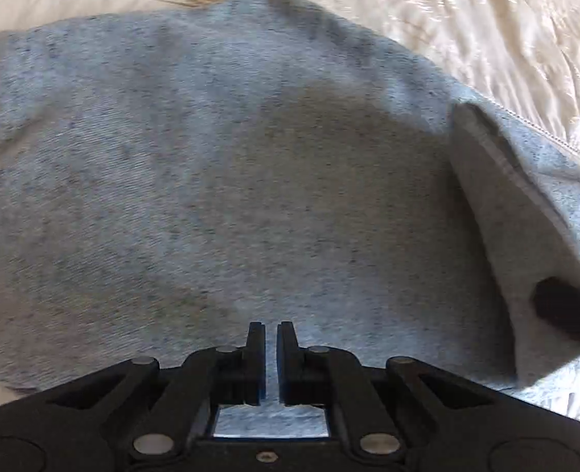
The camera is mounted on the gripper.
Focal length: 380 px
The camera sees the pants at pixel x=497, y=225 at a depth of 18.4 centimetres.
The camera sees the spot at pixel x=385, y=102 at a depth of 22.2 centimetres.
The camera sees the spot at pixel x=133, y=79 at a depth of 17.8 centimetres.
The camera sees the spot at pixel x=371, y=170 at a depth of 21.3 centimetres.
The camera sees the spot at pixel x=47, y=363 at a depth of 14.3 centimetres.
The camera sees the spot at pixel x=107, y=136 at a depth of 17.1 centimetres.
